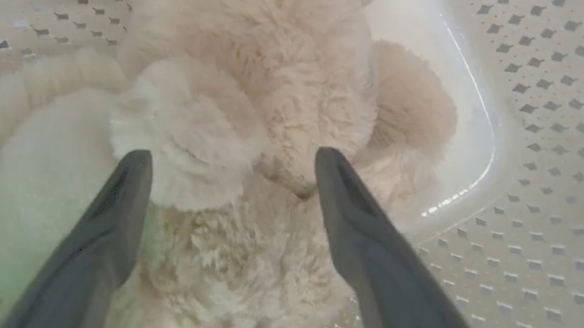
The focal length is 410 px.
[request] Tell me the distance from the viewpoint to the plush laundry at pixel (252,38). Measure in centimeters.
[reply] about 14.5 cm
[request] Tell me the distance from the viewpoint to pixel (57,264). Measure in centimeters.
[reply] about 6.9 cm
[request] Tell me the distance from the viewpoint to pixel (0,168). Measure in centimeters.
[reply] about 10.7 cm
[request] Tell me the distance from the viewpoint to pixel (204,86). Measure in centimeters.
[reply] about 12.5 cm
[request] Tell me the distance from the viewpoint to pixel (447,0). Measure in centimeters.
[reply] about 24.7 cm
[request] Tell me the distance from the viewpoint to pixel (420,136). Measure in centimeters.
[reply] about 22.2 cm
